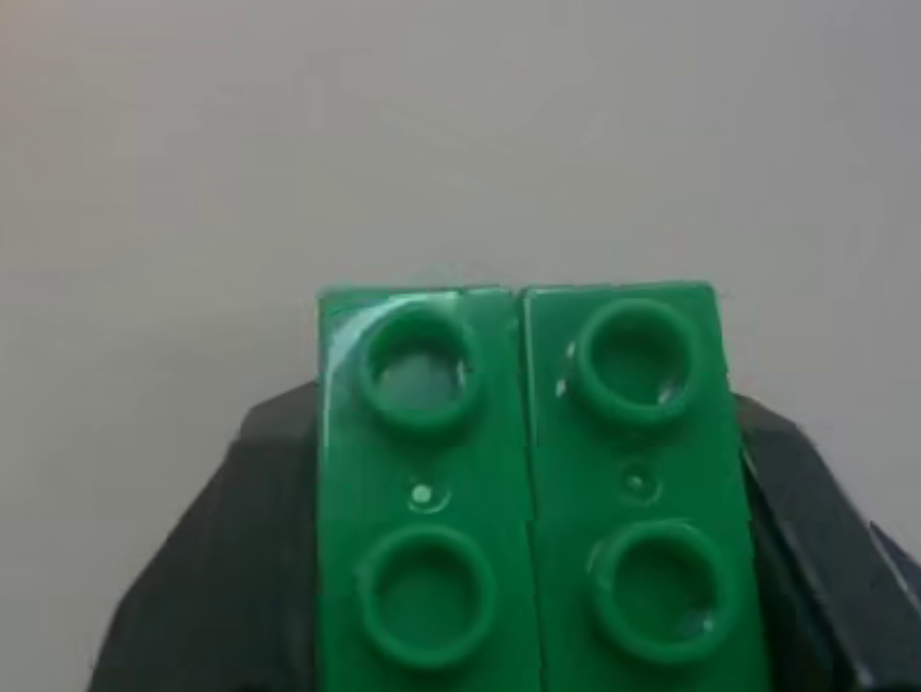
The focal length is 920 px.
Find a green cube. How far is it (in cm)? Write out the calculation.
Pixel: (426, 612)
Opposite edges: (318, 505), (531, 501)
Size in pixels = √((531 − 318)² + (505 − 501)²) = 213 px
Actual size ≈ 1.7 cm
Distance from the camera = focal length × actual size ÷ size in pixels = 920 × 1.7 ÷ 213 = 7.3 cm
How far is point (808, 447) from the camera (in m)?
0.078
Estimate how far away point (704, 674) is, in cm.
6.6
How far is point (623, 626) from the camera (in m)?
0.065
